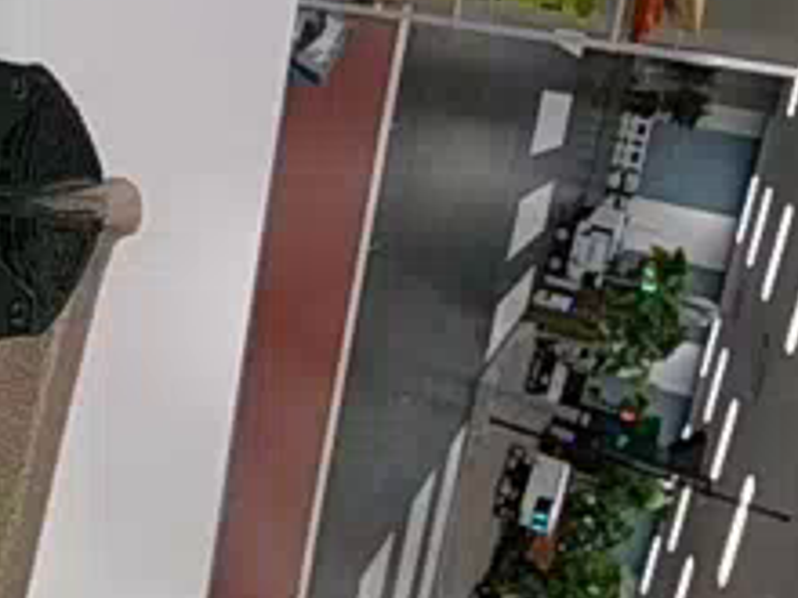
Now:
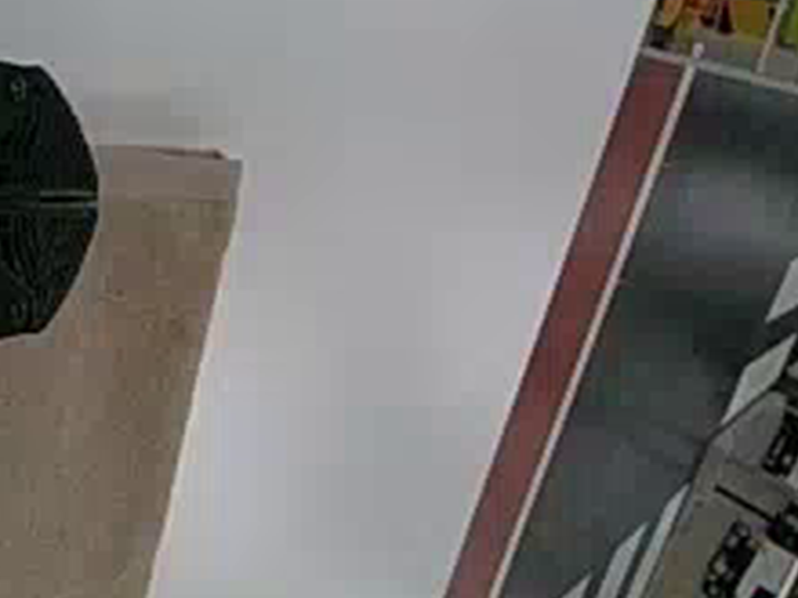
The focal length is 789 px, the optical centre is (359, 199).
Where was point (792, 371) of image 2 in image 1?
[536, 299]
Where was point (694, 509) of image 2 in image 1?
[475, 444]
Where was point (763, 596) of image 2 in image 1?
[543, 504]
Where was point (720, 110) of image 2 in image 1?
[432, 64]
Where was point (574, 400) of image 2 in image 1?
[348, 370]
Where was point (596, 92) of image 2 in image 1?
[261, 19]
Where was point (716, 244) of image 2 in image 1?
[453, 196]
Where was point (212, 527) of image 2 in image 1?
out of view
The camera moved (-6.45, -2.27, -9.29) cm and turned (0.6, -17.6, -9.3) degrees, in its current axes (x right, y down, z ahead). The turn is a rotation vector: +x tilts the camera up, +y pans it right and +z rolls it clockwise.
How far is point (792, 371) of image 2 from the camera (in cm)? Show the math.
Match in image 1: (536, 299)
Lens distortion: small
Corrected for the turn = (536, 299) rotated by (-0.6, 17.6, 9.3) degrees = (795, 373)
Shift in x = 795 − 792 = 3 px, too small to triangulate
Estimated depth ≈ 813.3 cm
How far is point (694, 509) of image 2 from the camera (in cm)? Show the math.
Match in image 1: (475, 444)
Lens distortion: small
Corrected for the turn = (475, 444) rotated by (-0.6, 17.6, 9.3) degrees = (695, 514)
Shift in y = 514 − 509 = 5 px, too small to triangulate
Estimated depth ≈ 639.1 cm
